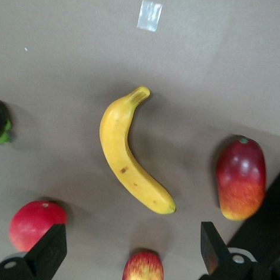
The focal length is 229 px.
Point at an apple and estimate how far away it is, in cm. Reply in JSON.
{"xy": [143, 266], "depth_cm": 35.9}
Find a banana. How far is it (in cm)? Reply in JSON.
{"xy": [129, 154], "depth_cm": 31.1}
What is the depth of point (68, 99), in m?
0.31
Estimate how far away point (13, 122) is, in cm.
32.5
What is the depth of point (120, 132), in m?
0.29
